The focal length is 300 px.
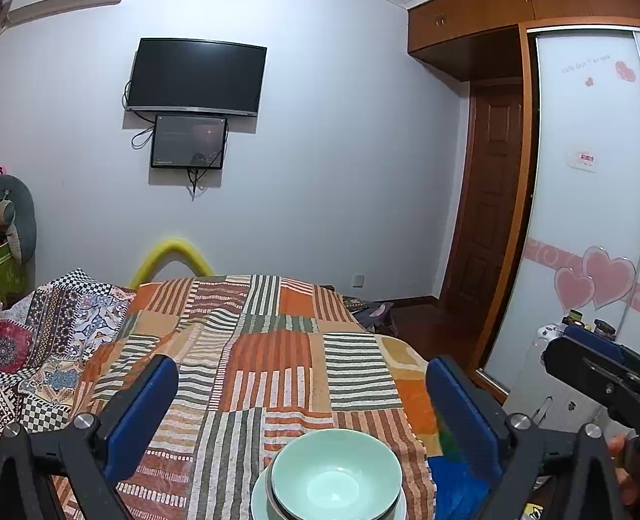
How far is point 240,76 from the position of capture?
137.9 centimetres

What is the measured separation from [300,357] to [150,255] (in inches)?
51.23

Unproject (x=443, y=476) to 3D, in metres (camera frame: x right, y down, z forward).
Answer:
(0.194, 0.326, 0.344)

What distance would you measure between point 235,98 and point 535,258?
1715mm

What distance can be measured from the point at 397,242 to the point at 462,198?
700 millimetres

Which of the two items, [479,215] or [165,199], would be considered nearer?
[165,199]

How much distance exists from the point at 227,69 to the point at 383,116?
3.528 feet

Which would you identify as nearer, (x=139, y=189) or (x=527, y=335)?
(x=527, y=335)

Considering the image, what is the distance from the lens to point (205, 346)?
24.83 inches

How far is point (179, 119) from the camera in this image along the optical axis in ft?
4.294

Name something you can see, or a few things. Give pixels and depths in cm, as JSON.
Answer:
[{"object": "television", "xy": [197, 76], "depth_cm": 127.9}, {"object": "pale green bowl", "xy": [336, 478], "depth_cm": 30.3}, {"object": "patchwork blanket", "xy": [254, 376], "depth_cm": 53.8}]

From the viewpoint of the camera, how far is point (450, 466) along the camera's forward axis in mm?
365

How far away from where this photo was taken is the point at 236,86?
138.7 centimetres

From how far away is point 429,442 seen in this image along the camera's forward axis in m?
0.408

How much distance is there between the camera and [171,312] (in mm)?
814

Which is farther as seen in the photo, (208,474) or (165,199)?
(165,199)

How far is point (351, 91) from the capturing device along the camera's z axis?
1738mm

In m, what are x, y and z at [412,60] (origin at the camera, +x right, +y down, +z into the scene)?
(0.716, -1.508, 1.846)
